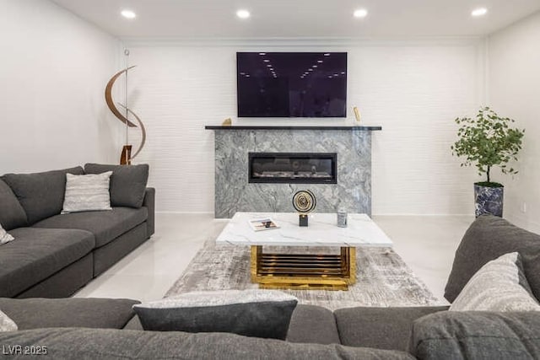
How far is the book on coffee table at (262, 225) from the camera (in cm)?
307.6
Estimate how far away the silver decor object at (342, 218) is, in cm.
306.1
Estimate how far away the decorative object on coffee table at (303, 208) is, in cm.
305.9
